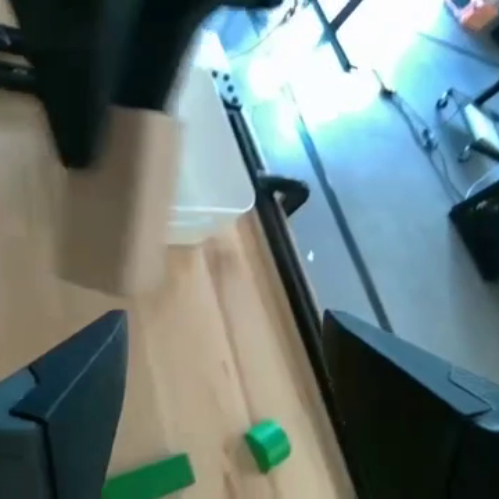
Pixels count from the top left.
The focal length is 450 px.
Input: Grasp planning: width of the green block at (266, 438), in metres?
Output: 0.034 m, roughly.
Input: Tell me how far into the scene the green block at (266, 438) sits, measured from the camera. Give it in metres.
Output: I'd say 0.399 m.
